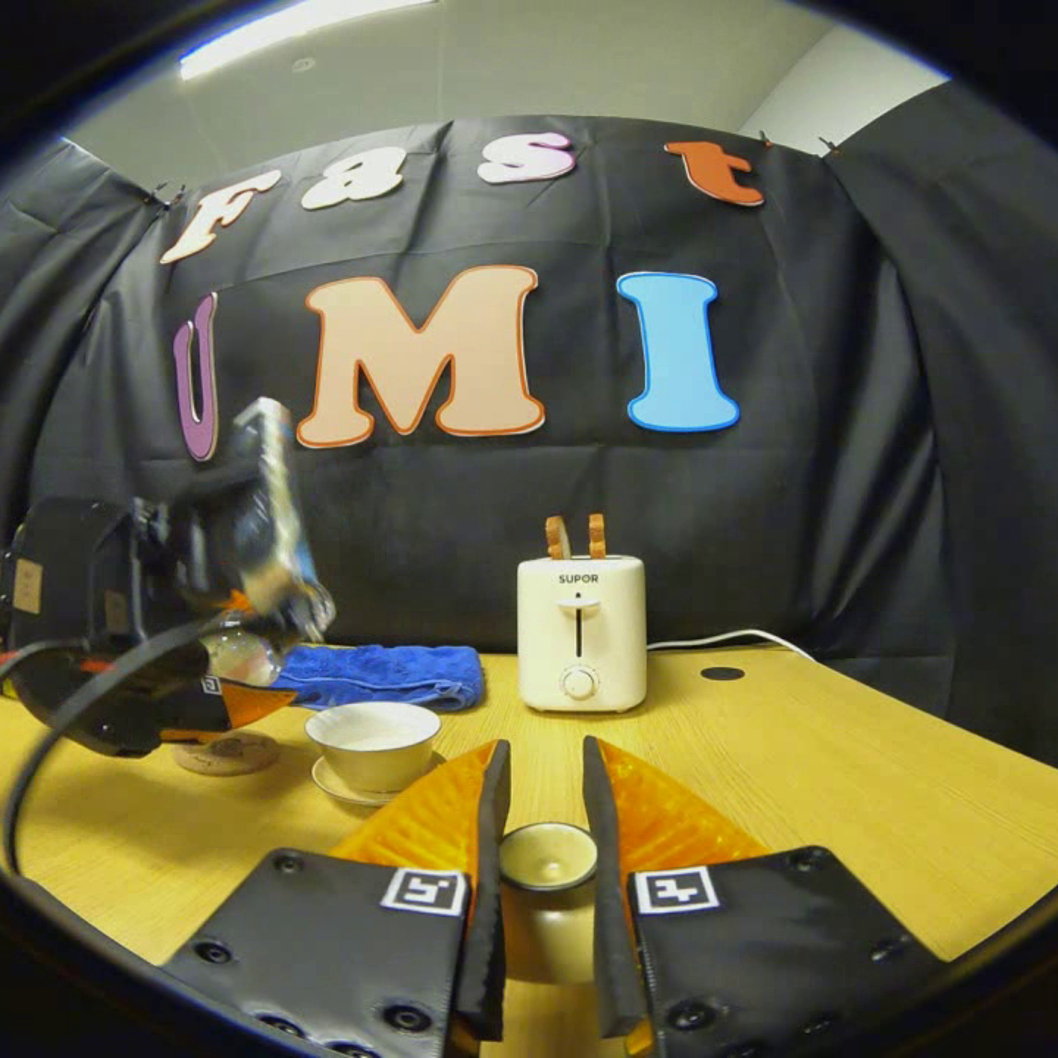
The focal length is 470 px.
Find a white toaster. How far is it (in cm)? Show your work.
Location: (581, 592)
Edge pixels: (517, 634), (645, 634)
Apparent size = 645 − 517 = 128 px
Real size ≈ 12.7 cm
Distance = focal length × real size / apparent size = 470 × 12.7 / 128 = 46.6 cm
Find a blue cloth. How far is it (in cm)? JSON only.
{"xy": [429, 678], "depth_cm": 47.3}
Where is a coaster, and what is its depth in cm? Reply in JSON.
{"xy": [325, 776], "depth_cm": 26.1}
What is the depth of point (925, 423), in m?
0.574
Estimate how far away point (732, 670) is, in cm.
56.6
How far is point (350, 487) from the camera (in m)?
0.671
